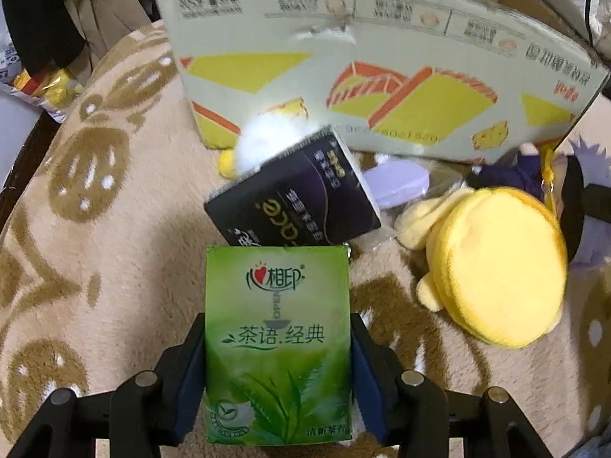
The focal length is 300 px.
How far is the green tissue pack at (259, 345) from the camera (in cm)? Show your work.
Real size ≈ 4.9 cm
Endpoints: (205, 346), (350, 345)
Apparent size = √((350 − 205)² + (346 − 345)²) = 145 px
Depth = focal length × real size / apparent size = 300 × 4.9 / 145 = 10.1 cm
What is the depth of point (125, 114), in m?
0.22
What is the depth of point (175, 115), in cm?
21.2
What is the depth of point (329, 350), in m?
0.10
